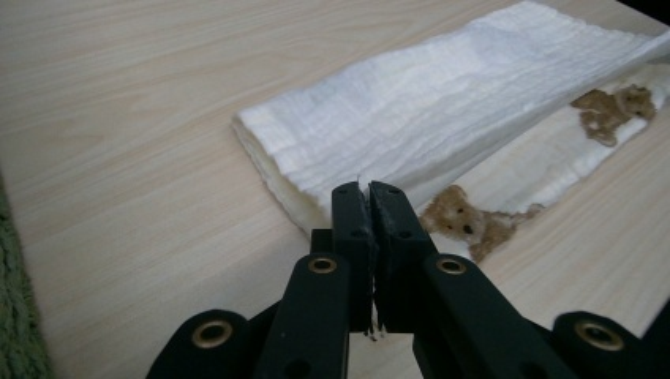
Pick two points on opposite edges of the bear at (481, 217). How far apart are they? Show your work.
Real span: about 4.1 cm
Edges: (440, 191), (510, 235)
Span in pixels = sqrt((510 - 440)^2 + (235 - 191)^2) = 83 px
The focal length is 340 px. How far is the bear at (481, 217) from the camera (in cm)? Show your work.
Distance = focal length * real span / span in pixels = 340 * 4.1 / 83 = 16.8 cm
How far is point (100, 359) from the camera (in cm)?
12.9
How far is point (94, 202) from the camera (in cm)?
16.5
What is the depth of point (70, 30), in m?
0.238
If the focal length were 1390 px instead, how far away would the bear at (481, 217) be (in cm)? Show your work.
Distance = focal length * real span / span in pixels = 1390 * 4.1 / 83 = 68.7 cm
